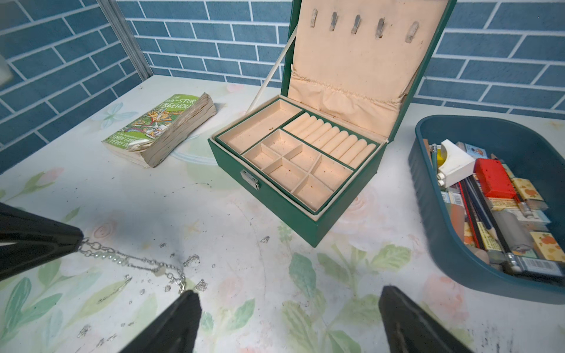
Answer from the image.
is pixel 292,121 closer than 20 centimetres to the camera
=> no
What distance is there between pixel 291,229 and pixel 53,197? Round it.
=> 44 centimetres
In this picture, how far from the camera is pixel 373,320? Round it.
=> 22 centimetres
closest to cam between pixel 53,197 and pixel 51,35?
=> pixel 53,197
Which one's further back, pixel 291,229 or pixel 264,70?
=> pixel 264,70
